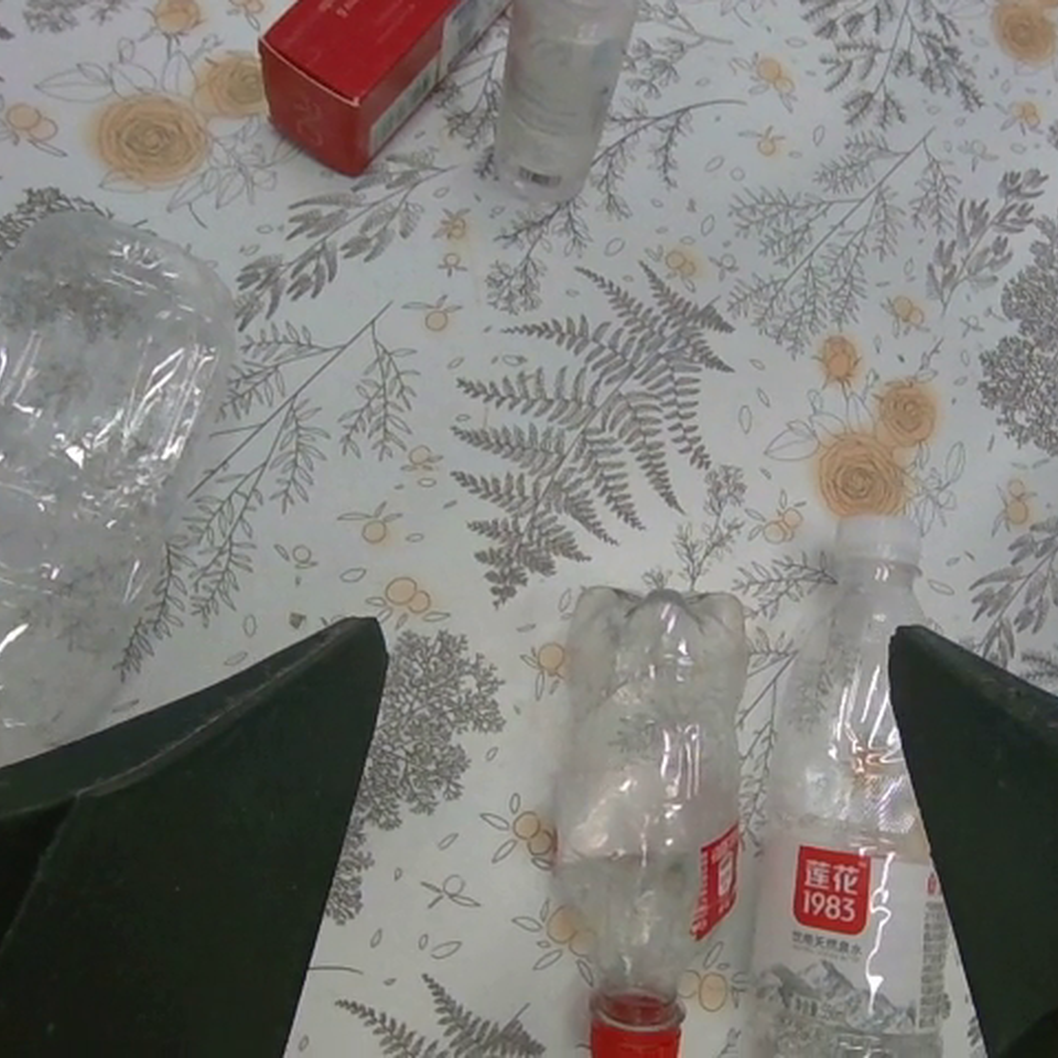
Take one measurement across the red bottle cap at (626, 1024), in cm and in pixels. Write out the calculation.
Physical size ≈ 2.9 cm
Edge pixels: (591, 1024), (679, 1024)
Apparent size = 679 - 591 = 88 px
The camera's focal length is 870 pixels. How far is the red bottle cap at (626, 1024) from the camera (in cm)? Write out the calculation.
Distance = focal length × physical size / apparent size = 870 × 2.9 / 88 = 28.7 cm
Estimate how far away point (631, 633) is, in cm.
27.0
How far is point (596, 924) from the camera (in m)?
0.303
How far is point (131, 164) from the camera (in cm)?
32.4
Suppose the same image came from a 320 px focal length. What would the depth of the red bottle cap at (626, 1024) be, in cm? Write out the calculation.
Distance = focal length × physical size / apparent size = 320 × 2.9 / 88 = 10.5 cm
